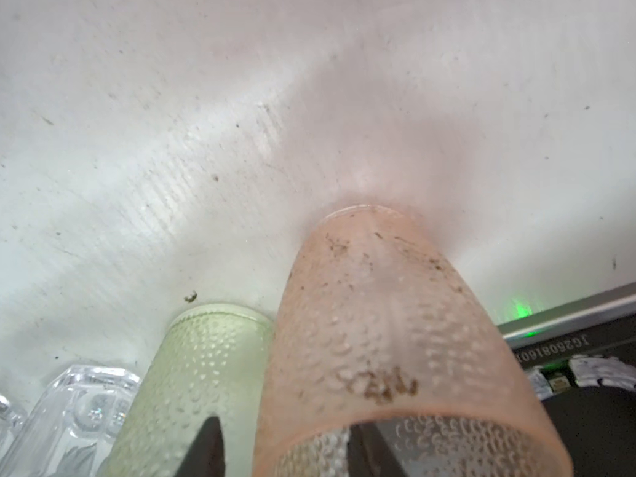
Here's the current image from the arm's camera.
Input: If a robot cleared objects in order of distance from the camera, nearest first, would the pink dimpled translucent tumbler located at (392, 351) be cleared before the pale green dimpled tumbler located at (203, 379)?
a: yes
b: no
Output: a
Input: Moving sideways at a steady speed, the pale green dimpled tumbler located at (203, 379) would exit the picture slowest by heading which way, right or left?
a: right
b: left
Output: a
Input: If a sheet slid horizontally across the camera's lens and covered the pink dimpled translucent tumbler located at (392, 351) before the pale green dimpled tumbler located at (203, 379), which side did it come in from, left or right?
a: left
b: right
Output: b
